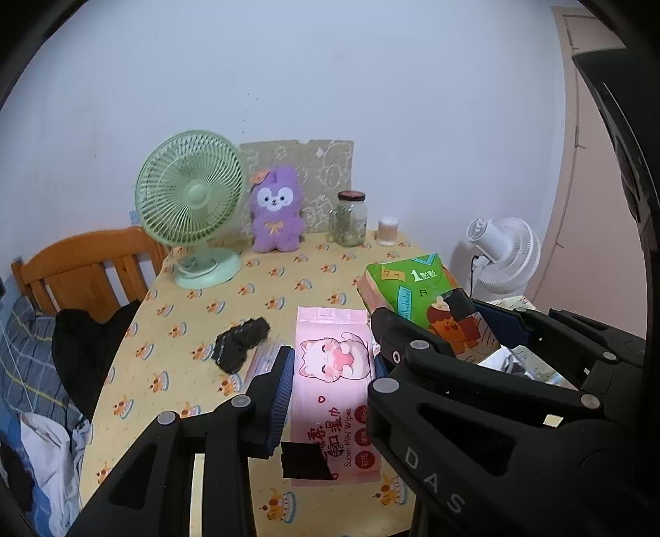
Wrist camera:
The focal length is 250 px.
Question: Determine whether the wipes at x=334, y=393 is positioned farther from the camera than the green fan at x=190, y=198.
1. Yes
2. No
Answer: 2

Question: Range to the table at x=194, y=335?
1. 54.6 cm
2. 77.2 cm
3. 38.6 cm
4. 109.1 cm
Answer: 3

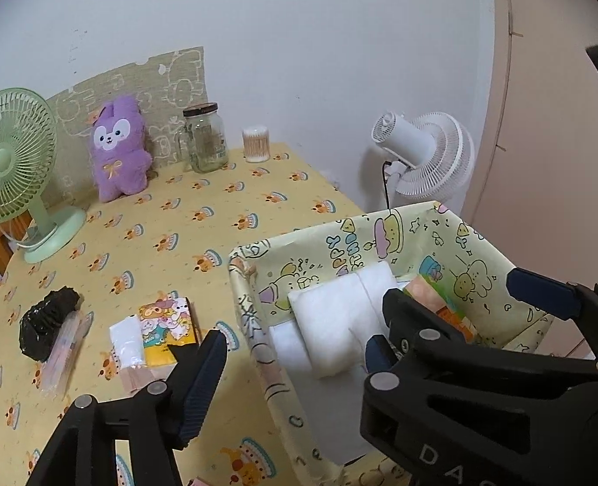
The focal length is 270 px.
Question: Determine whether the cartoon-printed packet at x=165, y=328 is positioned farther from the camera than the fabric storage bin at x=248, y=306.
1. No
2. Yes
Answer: 2

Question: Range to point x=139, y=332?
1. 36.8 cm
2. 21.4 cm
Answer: 2

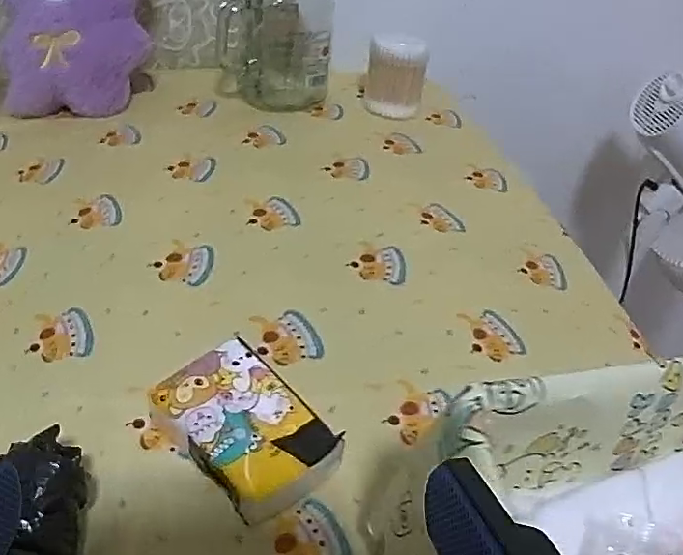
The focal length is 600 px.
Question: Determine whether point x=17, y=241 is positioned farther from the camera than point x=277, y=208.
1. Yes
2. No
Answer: 2

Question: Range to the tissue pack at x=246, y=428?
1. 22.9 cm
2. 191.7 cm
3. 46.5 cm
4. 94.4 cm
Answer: 1

